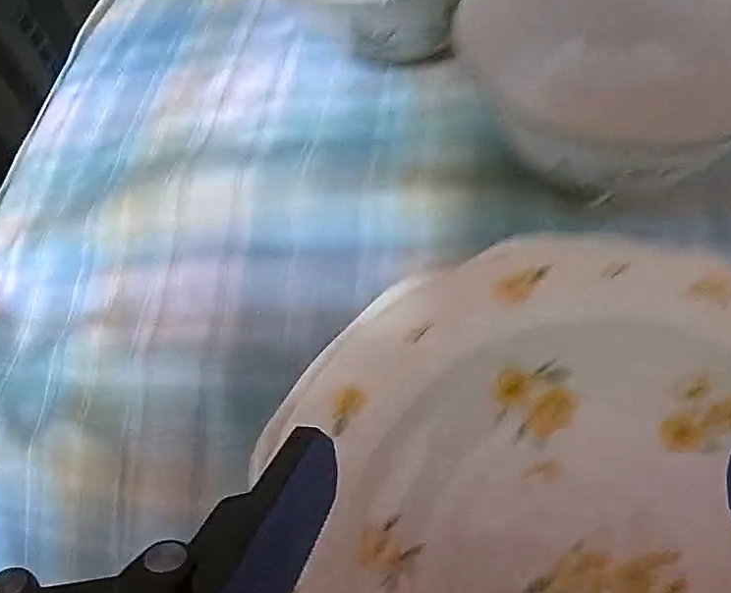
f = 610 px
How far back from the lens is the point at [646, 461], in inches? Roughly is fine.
7 in
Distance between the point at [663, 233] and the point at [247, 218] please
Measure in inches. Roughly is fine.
7 in
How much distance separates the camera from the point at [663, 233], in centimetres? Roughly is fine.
22 cm
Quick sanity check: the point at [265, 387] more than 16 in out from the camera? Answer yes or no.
No
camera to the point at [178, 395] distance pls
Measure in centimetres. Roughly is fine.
24 cm
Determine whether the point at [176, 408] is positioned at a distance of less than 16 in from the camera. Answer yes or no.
Yes
